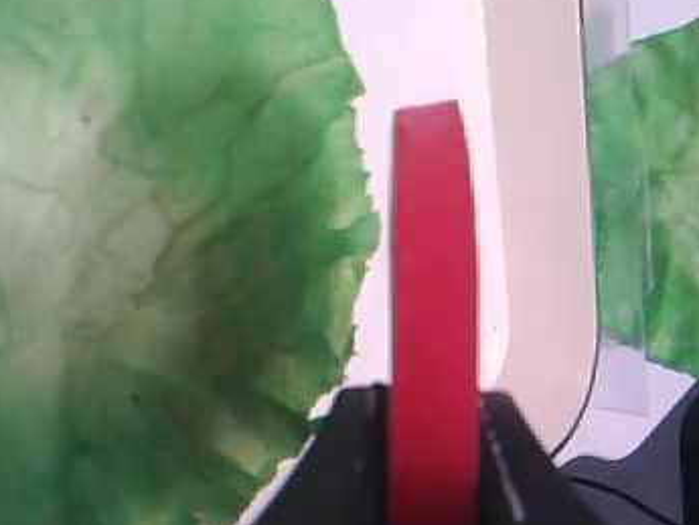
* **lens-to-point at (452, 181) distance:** 4.0 inches
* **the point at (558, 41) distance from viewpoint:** 9.9 inches
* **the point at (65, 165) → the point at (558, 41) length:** 5.9 inches
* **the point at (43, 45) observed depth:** 5.4 inches
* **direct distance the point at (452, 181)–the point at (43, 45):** 2.6 inches
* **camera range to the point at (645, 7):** 13.6 inches
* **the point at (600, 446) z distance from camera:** 13.6 inches
